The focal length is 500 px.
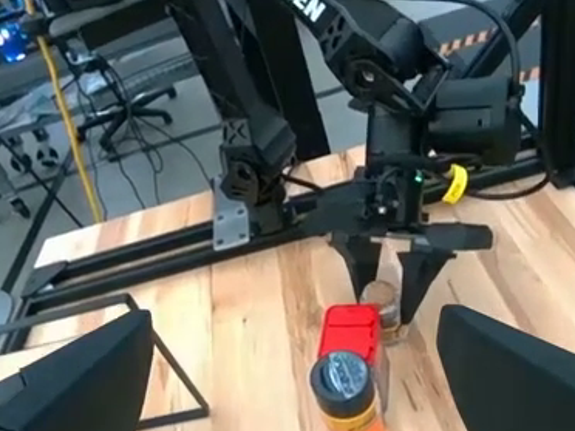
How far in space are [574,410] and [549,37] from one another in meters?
0.584

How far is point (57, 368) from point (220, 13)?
50.9 cm

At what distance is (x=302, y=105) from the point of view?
0.984 metres

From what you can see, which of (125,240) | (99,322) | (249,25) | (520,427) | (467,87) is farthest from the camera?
(249,25)

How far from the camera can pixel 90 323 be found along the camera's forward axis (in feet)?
2.100

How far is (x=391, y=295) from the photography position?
500 millimetres

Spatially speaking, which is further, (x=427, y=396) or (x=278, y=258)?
(x=278, y=258)

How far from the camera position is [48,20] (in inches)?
34.23

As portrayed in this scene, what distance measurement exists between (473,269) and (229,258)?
30.4cm

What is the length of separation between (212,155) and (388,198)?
2.122 metres

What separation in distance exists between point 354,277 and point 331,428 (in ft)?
0.578

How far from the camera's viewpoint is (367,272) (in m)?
0.512

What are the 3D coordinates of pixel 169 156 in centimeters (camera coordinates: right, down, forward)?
(-62.0, -30.4, 260.1)

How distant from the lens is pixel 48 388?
64 mm

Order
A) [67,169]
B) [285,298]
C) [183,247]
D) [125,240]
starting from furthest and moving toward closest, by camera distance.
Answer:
[67,169], [125,240], [183,247], [285,298]

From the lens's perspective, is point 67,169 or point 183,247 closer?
point 183,247

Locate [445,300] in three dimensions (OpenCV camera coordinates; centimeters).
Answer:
(16.4, 8.9, 52.8)

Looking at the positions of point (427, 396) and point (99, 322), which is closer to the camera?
point (427, 396)

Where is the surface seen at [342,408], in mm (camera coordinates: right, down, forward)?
(38, 137, 349)

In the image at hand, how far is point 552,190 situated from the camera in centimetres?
61.8

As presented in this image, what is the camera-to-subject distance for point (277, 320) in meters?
0.565

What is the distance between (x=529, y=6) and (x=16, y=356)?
0.603 meters

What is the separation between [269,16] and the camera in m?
0.886
